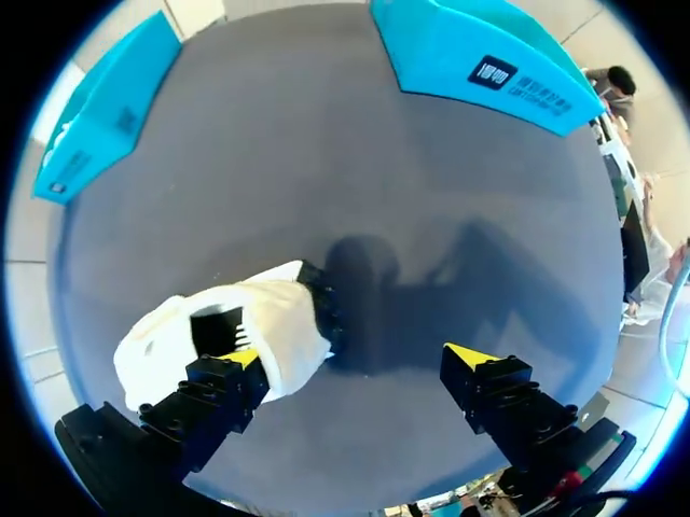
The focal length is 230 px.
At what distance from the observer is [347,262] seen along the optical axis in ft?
0.703

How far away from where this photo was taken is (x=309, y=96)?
0.211 m

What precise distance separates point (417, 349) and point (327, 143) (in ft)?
0.775

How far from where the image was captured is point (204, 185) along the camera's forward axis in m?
0.197

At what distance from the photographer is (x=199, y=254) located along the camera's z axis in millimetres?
197

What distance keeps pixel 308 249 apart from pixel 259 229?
0.054 metres

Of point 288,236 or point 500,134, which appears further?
point 500,134

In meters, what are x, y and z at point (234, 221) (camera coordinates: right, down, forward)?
(-0.127, -0.044, 0.202)

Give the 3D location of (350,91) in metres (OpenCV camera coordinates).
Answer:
(-0.011, -0.212, 0.217)

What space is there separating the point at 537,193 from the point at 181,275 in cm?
47.4

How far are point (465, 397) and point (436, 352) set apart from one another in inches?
6.04

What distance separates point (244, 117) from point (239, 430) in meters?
0.292

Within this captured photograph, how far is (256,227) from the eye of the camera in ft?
0.671

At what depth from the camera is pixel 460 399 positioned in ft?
0.271

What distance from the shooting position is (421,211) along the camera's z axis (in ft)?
0.731

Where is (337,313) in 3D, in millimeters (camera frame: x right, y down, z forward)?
(-20, 45, 206)

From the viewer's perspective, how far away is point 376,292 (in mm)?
217

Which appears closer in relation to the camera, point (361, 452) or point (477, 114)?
point (361, 452)

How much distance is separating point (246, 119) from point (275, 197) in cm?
11.7

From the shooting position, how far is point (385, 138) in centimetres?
22.0

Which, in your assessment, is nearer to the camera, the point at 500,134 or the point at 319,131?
the point at 319,131
